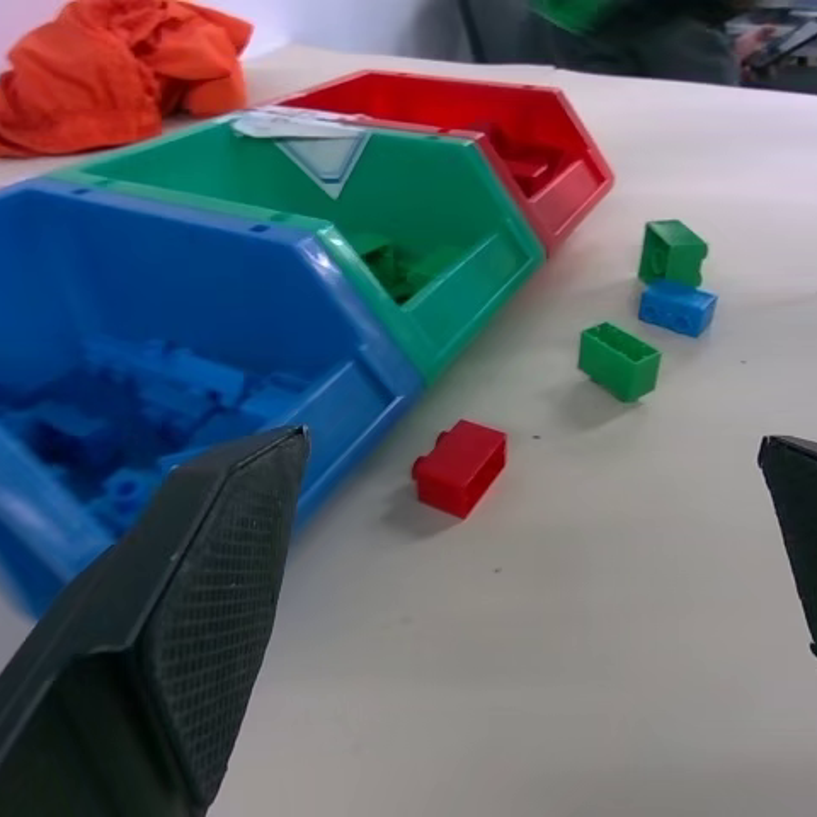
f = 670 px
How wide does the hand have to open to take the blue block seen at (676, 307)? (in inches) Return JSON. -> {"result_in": 0.9}
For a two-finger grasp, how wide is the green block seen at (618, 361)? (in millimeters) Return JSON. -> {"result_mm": 24}
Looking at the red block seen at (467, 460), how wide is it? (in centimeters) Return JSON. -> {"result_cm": 2.3}
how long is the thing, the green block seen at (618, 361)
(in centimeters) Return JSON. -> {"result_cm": 3.6}
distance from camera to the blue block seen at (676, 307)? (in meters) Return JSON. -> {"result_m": 0.322}
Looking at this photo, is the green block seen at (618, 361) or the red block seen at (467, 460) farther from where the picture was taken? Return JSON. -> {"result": "green block"}
